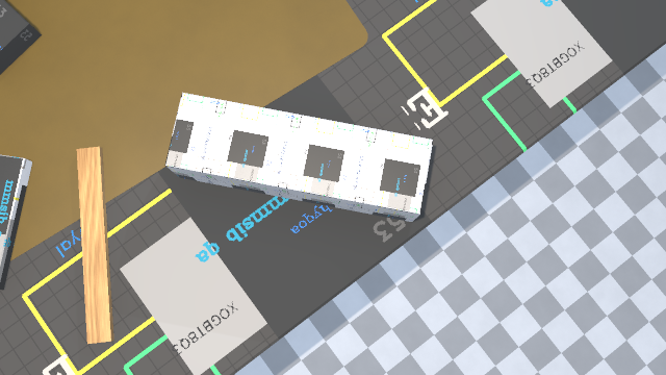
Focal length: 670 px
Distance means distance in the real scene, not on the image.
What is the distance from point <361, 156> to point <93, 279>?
21.6 centimeters
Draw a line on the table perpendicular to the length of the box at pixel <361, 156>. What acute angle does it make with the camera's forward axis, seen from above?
11 deg
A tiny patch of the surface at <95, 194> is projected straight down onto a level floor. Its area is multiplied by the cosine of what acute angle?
0 deg
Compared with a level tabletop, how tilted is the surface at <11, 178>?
0 deg
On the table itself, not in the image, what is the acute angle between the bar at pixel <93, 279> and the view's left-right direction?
83 deg
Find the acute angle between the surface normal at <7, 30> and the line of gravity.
0 deg
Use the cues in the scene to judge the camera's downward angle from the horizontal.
81 deg
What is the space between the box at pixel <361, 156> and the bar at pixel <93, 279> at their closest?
5.7 centimeters
